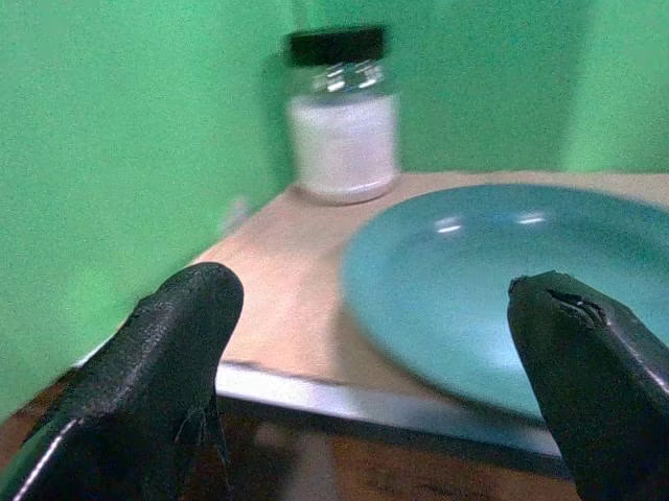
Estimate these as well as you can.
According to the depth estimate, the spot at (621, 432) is 0.064 metres from the camera.
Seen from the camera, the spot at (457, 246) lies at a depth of 0.318 metres.
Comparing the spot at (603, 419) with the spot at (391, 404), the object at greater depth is the spot at (391, 404).
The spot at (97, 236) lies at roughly 0.261 metres from the camera.
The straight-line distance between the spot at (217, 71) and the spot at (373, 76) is 0.135 metres.
